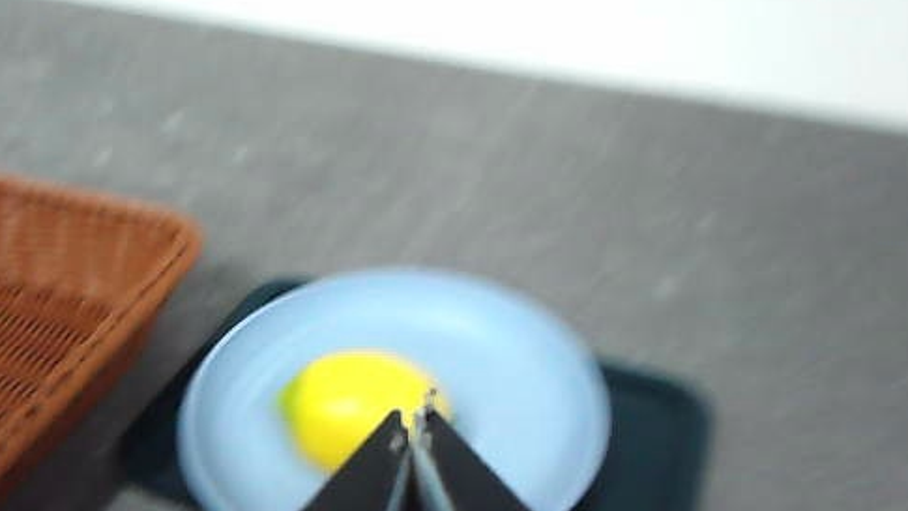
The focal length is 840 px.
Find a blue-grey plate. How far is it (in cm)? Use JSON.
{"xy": [519, 379], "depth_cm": 43.2}
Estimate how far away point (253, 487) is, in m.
0.379
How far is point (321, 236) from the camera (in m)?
0.556
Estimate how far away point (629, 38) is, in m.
0.714
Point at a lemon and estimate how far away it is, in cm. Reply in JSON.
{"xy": [341, 397], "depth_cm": 36.2}
